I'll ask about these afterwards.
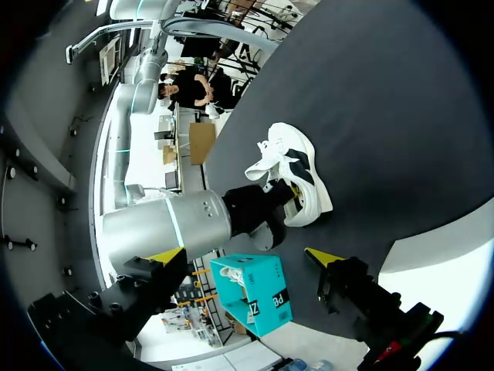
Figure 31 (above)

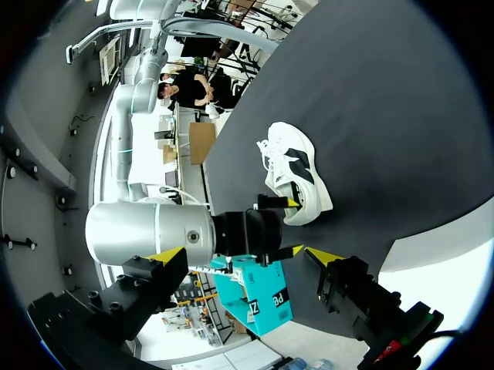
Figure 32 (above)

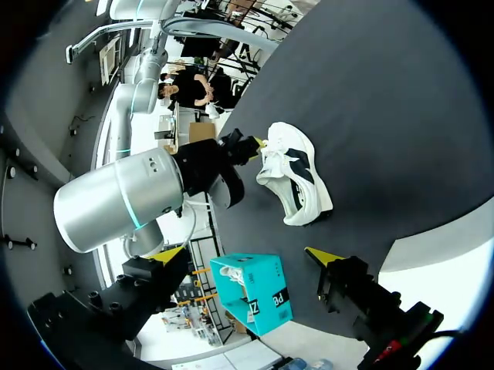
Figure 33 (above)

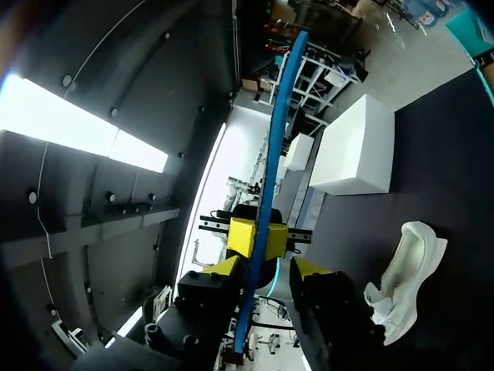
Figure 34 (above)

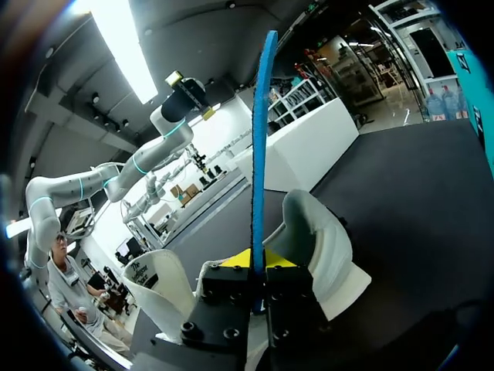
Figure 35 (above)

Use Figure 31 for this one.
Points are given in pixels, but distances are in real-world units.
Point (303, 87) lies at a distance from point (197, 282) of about 301.7 centimetres.
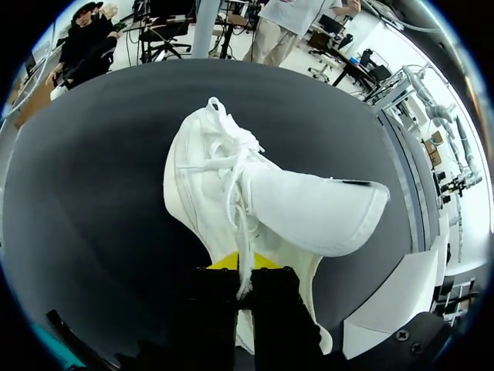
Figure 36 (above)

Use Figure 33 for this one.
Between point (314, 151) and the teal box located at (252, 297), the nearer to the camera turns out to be point (314, 151).
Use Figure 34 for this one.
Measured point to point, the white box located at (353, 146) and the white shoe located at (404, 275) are 38.3 centimetres apart.
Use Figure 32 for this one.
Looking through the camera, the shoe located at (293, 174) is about 34.4 centimetres away.
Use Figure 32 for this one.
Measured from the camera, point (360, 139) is 26.9 centimetres away.
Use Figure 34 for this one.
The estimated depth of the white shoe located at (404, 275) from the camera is 20.7 centimetres.
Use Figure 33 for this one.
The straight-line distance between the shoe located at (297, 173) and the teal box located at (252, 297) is 39.9 centimetres.
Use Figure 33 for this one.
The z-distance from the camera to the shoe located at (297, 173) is 34.5 centimetres.
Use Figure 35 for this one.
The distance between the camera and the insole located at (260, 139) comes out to 8.7 centimetres.
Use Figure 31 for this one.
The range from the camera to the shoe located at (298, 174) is 34.4 centimetres.
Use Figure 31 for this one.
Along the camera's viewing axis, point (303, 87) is 37.2 centimetres out.
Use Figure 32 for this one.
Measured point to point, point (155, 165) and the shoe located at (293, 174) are 360.9 centimetres apart.
